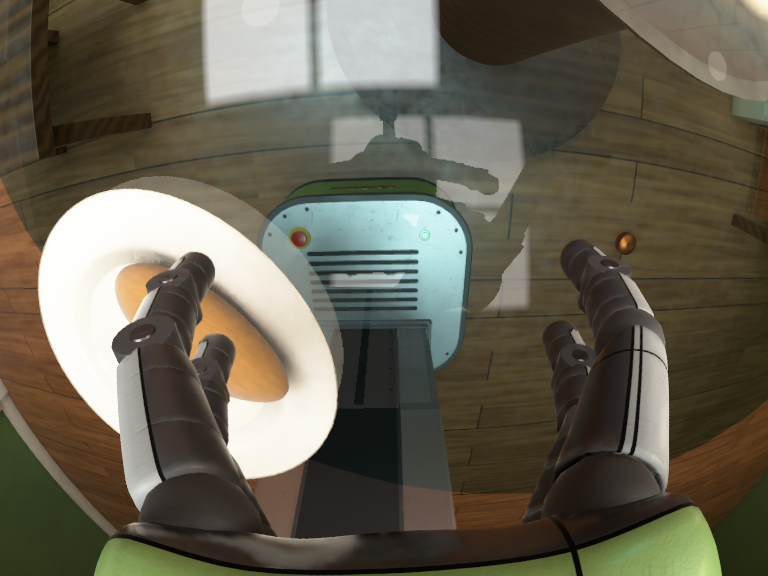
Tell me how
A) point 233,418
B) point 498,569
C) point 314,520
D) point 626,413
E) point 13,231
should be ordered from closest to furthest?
point 498,569 → point 626,413 → point 233,418 → point 314,520 → point 13,231

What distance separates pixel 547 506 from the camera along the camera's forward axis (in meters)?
0.043

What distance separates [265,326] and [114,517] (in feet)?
11.634

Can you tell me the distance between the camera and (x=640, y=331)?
0.066 meters

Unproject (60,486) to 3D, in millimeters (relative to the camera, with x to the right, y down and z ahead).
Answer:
(-2701, 1657, 1855)

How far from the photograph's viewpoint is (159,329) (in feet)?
0.244

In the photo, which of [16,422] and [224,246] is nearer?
[224,246]

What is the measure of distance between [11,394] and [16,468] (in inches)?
25.51

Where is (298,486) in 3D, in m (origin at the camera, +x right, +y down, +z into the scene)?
(-0.118, 0.274, 0.443)

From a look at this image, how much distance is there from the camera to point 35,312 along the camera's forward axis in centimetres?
113.5

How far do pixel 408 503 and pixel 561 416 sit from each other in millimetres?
401

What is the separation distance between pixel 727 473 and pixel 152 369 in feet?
12.567

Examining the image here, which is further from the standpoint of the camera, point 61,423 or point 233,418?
point 61,423

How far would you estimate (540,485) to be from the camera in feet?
0.260

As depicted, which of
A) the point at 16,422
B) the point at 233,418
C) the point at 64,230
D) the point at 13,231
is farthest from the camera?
the point at 16,422

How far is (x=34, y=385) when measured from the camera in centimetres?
137.1

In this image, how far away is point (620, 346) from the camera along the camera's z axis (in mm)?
64

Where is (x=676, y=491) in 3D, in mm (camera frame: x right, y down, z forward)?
(2207, 1536, 1813)

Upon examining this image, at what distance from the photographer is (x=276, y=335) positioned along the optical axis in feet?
0.689

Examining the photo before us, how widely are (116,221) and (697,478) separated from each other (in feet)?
10.997

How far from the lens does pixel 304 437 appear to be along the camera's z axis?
0.250 m

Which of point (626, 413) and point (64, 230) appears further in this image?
point (64, 230)
